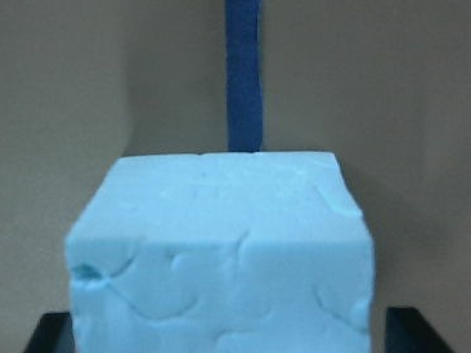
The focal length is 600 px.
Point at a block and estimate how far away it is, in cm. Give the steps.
Location: (221, 268)
Endpoints: (71, 287), (372, 287)
Apparent size = 372 - 71 = 301 px
Physical size ≈ 5.8 cm
Depth = focal length · physical size / apparent size = 600 · 5.8 / 301 = 11.6 cm
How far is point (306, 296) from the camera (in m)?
0.112
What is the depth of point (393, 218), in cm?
17.0
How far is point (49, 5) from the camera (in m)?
0.170
